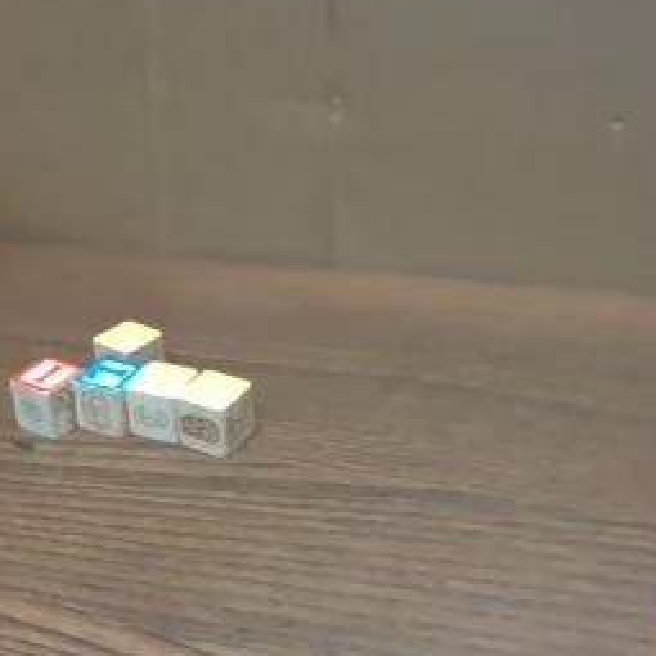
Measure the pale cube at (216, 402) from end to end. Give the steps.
Physical size ~ 4.4 cm
Opposite edges: (216, 371), (216, 456)
Apparent size = 456 - 371 = 85 px
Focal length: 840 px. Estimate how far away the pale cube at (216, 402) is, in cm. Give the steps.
Depth = focal length * physical size / apparent size = 840 * 4.4 / 85 = 43.5 cm
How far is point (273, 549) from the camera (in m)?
0.369
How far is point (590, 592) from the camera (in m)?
0.338
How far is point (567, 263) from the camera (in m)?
0.590
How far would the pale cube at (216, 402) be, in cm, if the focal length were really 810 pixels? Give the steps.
Depth = focal length * physical size / apparent size = 810 * 4.4 / 85 = 41.9 cm
